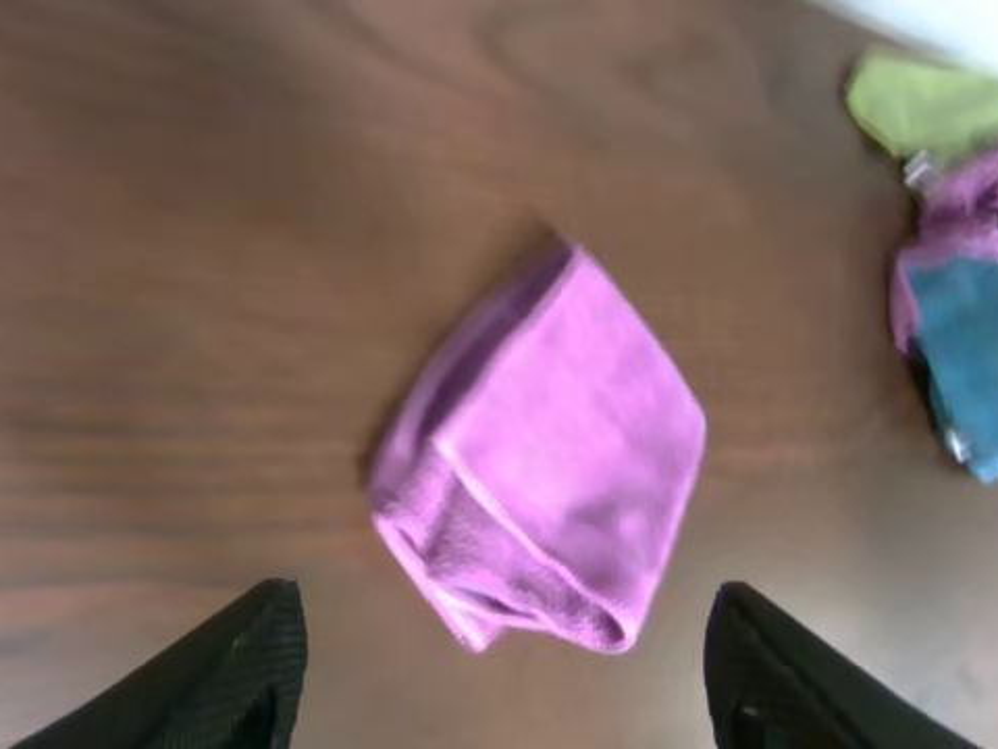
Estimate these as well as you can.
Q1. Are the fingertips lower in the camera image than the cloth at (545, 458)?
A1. Yes.

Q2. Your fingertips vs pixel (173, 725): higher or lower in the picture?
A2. The fingertips are higher in the picture.

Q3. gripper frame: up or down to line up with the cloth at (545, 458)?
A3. Move the gripper down.

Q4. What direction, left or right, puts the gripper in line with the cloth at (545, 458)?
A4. Easy: right.

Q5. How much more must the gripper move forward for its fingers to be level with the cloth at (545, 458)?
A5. I'd say 164 mm.

